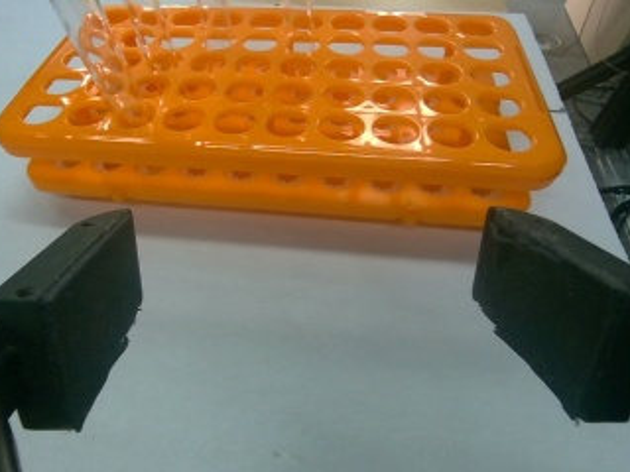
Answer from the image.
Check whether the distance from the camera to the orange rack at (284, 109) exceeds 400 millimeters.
nope

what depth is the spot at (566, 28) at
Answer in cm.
178.4

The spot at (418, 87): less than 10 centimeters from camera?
nope

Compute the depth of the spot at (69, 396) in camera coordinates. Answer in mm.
67

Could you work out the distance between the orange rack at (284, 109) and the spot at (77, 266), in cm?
13.2

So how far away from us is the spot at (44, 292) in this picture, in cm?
6.3

